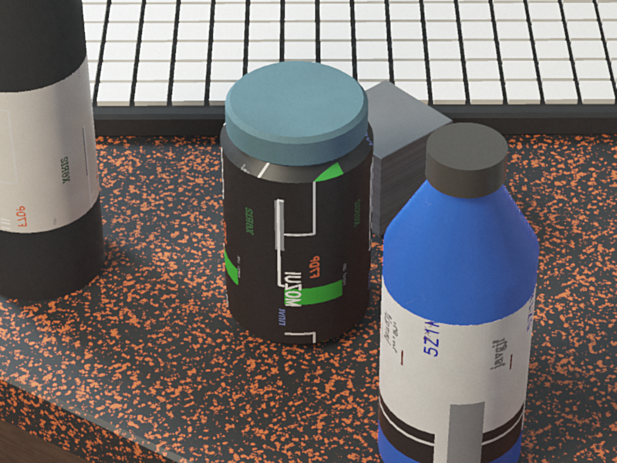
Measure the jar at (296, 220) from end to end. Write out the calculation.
True span ≈ 12.4 cm
Opposite edges: (296, 61), (296, 344)
Span in the image = 344 - 61 = 283 px
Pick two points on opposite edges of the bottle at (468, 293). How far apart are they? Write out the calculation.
True span ≈ 5.9 cm
Opposite edges: (381, 291), (534, 295)
Span in the image = √((534 - 381)² + (295 - 291)²) = 153 px
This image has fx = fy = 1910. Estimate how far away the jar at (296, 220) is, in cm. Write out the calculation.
Distance from the camera = focal length × true span / span in the image = 1910 × 12.4 / 283 = 83.7 cm
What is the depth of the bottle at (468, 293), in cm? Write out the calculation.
Distance from the camera = focal length × true span / span in the image = 1910 × 5.9 / 153 = 73.7 cm
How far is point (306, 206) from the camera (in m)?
0.79
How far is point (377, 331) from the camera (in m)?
0.85
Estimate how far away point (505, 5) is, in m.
1.04
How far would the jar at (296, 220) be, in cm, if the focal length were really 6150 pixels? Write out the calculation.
Distance from the camera = focal length × true span / span in the image = 6150 × 12.4 / 283 = 269.5 cm
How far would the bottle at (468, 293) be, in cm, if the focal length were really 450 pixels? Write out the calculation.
Distance from the camera = focal length × true span / span in the image = 450 × 5.9 / 153 = 17.4 cm
